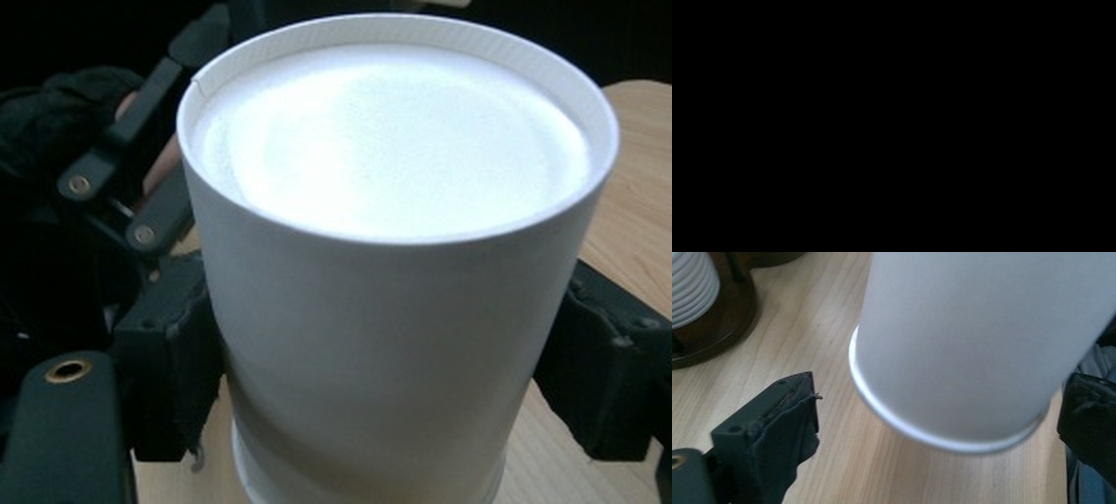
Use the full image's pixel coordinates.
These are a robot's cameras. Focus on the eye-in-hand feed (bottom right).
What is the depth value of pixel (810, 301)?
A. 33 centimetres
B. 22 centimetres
B.
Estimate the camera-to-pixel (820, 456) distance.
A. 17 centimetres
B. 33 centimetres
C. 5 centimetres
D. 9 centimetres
A.
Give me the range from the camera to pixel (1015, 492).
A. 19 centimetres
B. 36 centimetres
A.
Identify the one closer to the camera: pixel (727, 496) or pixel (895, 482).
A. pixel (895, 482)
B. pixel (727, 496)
B.
